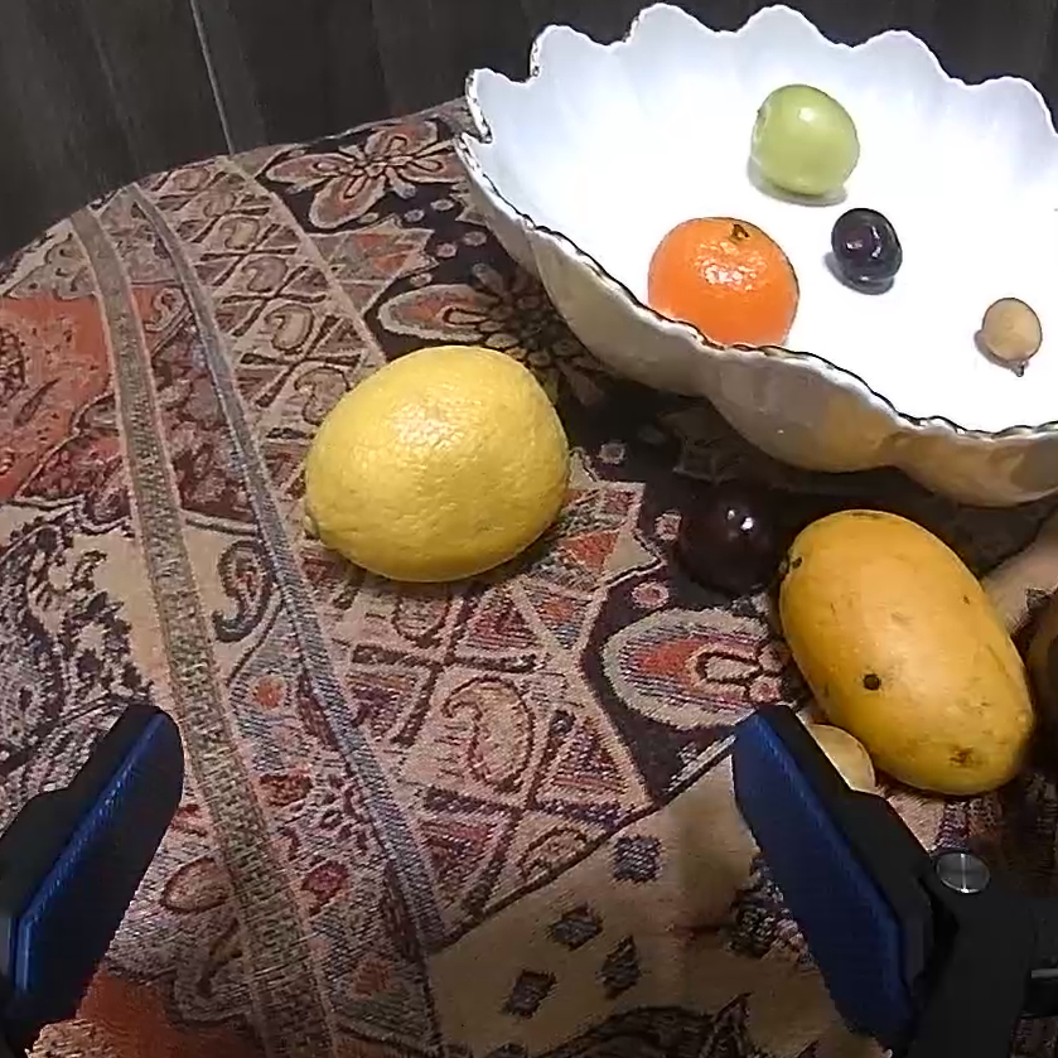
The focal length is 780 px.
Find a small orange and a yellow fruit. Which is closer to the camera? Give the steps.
Small orange: pixel (721, 275), depth ≈ 20.6 cm
Yellow fruit: pixel (435, 469), depth ≈ 16.4 cm
Compare the depths: 16.4 < 20.6
Answer: yellow fruit
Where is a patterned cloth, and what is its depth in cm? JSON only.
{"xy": [455, 988], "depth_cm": 13.0}
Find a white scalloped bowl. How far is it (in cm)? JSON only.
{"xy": [624, 139], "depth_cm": 29.7}
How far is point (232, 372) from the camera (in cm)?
25.6
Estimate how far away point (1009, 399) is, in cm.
21.0
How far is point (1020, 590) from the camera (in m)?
0.173
